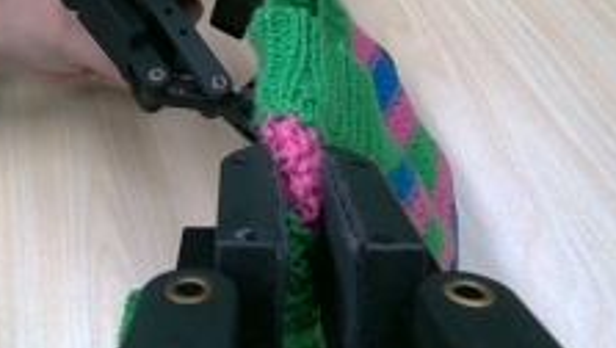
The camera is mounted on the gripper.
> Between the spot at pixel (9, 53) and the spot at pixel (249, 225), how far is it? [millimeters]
~268 millimeters
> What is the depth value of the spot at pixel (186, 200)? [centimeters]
~29.5 centimeters
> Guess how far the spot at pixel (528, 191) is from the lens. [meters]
~0.278 meters
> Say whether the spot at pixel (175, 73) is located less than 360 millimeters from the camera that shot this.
yes
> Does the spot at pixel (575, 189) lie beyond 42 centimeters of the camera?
no
